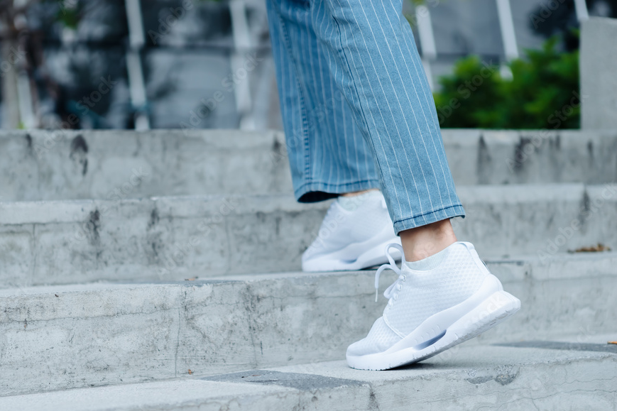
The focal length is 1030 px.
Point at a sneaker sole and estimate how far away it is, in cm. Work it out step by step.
Location: (441, 336)
Opposite edges: (351, 367), (517, 299)
Apparent span = sqrt((517 - 351)^2 + (367 - 299)^2) = 179 px
Physical span ≈ 26.6 cm
Depth = focal length * physical span / apparent span = 1030 * 26.6 / 179 = 153.1 cm
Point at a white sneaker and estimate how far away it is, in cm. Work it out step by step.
Location: (432, 309)
Opposite edges: (347, 360), (490, 274)
Apparent span = sqrt((490 - 347)^2 + (360 - 274)^2) = 167 px
Physical span ≈ 24.9 cm
Depth = focal length * physical span / apparent span = 1030 * 24.9 / 167 = 153.6 cm
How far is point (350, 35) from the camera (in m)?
1.531
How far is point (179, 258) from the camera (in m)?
1.884
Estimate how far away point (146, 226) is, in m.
1.872
